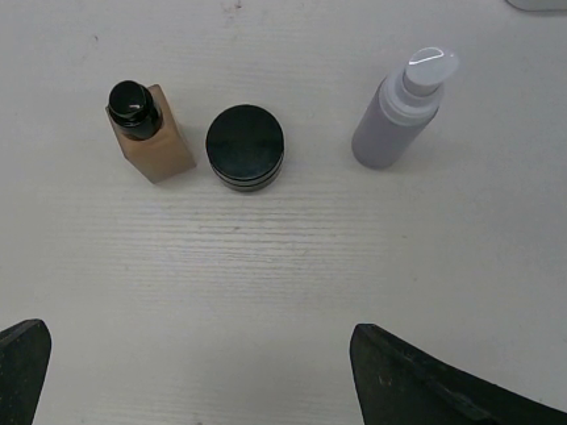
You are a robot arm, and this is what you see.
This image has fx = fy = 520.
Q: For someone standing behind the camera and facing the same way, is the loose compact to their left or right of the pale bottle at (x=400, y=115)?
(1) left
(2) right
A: 1
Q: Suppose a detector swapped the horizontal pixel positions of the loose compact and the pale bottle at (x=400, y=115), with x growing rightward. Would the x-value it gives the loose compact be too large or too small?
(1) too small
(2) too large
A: 2
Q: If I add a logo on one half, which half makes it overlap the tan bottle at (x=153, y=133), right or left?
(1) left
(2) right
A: 1
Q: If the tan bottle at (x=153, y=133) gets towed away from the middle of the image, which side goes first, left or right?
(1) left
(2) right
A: 1
